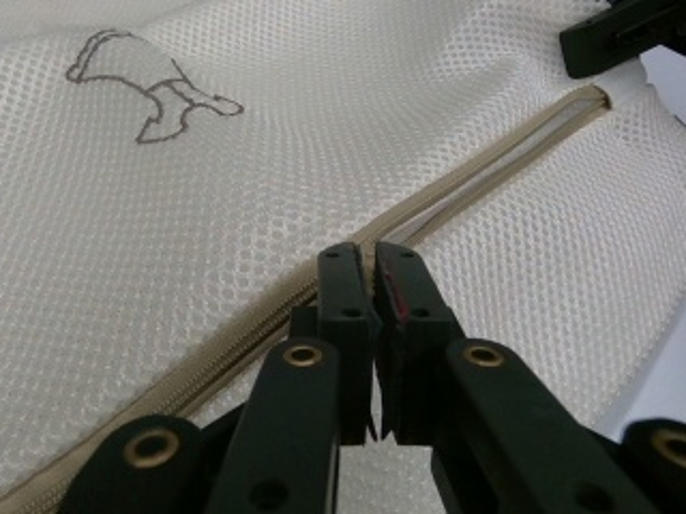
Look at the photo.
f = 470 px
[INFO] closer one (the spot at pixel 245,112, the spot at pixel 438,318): The spot at pixel 438,318
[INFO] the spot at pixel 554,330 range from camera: 6.8 inches
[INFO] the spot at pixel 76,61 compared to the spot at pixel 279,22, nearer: The spot at pixel 76,61
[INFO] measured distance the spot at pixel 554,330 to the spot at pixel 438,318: 4.5 inches
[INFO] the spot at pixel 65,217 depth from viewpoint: 6.4 inches
